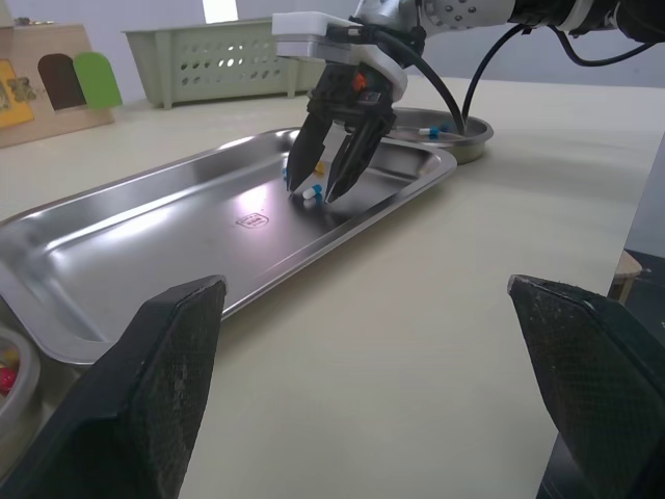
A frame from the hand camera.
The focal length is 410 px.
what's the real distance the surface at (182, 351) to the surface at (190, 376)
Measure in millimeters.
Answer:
~7 mm.
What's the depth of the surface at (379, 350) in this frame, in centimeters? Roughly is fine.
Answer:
~18 cm.
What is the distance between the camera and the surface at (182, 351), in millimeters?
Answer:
~73 mm.
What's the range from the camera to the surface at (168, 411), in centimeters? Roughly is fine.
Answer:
~7 cm.
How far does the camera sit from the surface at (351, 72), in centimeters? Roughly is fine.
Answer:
~29 cm.
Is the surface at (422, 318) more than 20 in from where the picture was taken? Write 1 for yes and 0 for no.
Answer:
0
